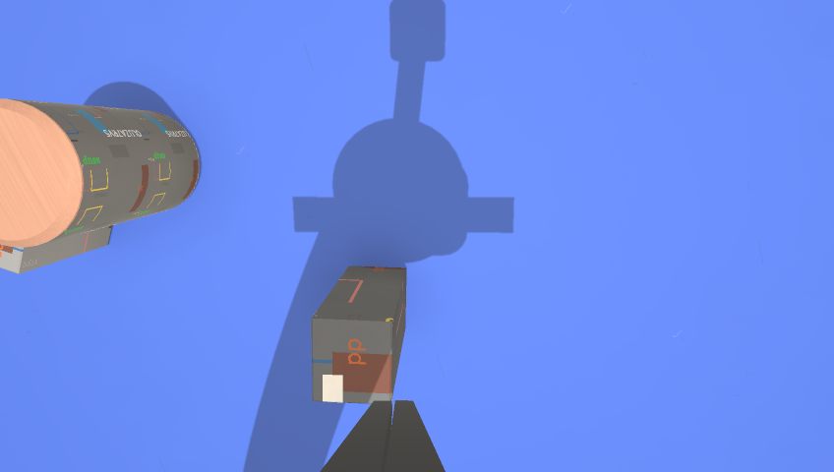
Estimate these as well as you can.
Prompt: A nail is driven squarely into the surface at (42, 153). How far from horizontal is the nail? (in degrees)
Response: 90

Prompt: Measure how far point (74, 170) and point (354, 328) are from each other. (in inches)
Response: 6

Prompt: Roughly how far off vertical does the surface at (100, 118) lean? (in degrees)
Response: 0

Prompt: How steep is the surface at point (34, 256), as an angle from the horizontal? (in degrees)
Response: 90

